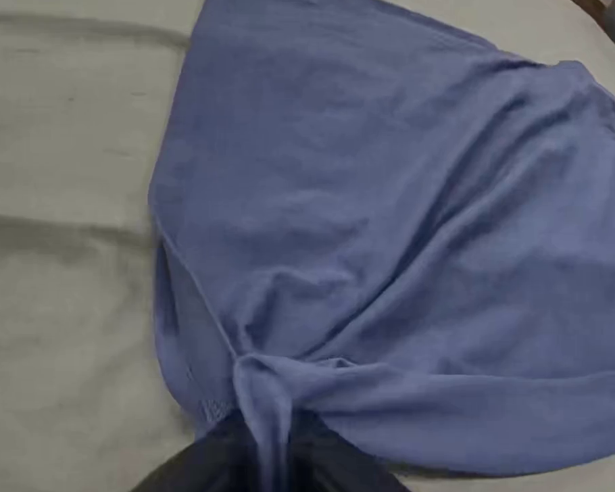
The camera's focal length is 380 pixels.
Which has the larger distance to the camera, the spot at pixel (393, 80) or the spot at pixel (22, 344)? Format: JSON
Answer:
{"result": "spot at pixel (393, 80)"}
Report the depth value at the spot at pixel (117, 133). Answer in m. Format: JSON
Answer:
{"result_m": 0.204}
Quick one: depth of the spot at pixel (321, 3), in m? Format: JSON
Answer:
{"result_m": 0.337}
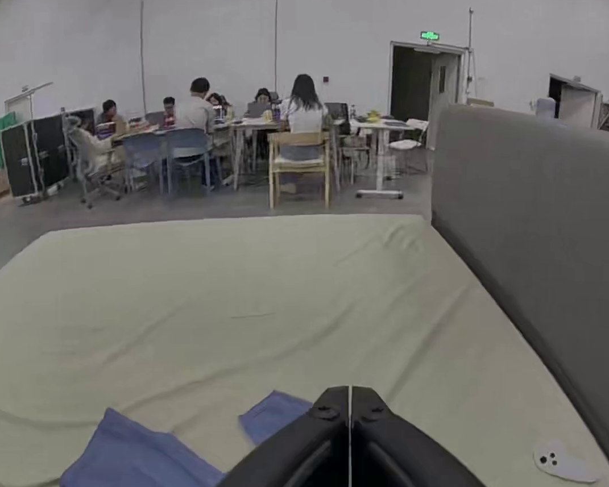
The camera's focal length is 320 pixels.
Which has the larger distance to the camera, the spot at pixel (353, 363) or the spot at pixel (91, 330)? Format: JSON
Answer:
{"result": "spot at pixel (91, 330)"}
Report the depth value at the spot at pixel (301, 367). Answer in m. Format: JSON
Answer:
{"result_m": 0.630}
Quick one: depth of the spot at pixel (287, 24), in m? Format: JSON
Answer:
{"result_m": 4.892}
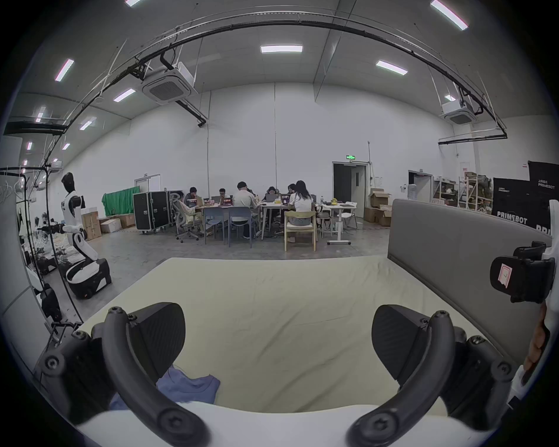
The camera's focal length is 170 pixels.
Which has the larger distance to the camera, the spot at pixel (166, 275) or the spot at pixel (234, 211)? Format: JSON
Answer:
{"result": "spot at pixel (234, 211)"}
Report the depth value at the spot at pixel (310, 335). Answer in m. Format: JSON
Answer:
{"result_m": 0.573}
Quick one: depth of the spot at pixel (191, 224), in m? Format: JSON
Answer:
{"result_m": 3.515}
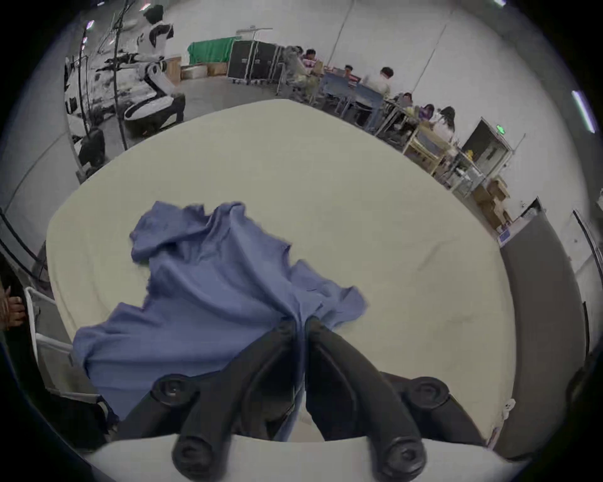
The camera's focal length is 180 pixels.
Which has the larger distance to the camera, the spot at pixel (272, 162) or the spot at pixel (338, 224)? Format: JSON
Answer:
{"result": "spot at pixel (272, 162)"}
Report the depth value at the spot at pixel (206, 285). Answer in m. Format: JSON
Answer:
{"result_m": 0.175}
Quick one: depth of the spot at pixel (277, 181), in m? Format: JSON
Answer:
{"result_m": 0.421}
